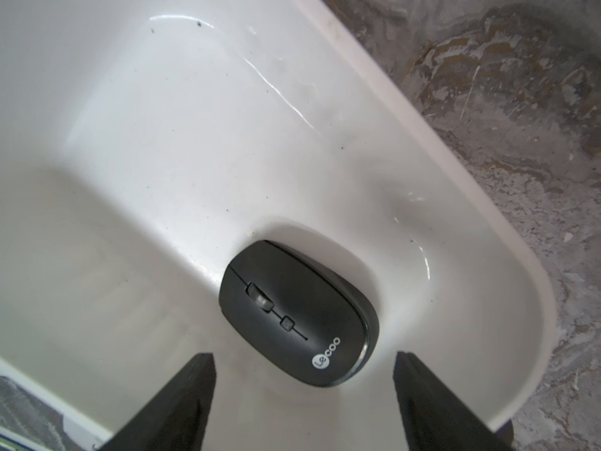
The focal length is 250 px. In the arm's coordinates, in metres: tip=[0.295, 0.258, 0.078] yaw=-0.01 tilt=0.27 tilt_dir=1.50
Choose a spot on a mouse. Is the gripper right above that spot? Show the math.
Mouse: at (297, 311)
Where the gripper would land: (307, 306)
Offset right in the image ≈ -0.005 m
Offset up in the image ≈ -0.003 m
Image right, in the arm's axes = (cos(yaw), sin(yaw)) = (cos(-0.01), sin(-0.01)) = (1.000, -0.010)
Image up, in the arm's axes = (-sin(yaw), cos(yaw)) = (0.010, 1.000)
Move = offset right × image right + offset up × image up = -0.005 × (1.000, -0.010) + (-0.003) × (0.010, 1.000) = (-0.005, -0.003) m
Goal = tip + move = (0.295, 0.258) + (-0.005, -0.003) = (0.290, 0.255) m
Distance to move = √((-0.005)² + (-0.003)²) = 0.006 m
Lined up (within 0.02 m)? 0.006 < 0.02, so yes
